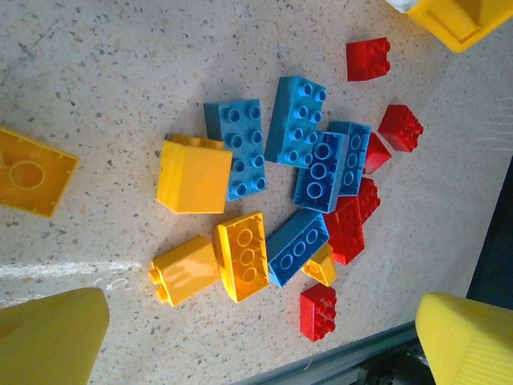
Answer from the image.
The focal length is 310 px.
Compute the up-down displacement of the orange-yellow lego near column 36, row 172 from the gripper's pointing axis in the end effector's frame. 1.8 cm up
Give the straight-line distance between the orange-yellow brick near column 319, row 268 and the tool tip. 18.7 cm
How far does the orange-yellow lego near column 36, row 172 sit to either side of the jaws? 10.1 cm to the left
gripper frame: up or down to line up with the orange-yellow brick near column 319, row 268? down
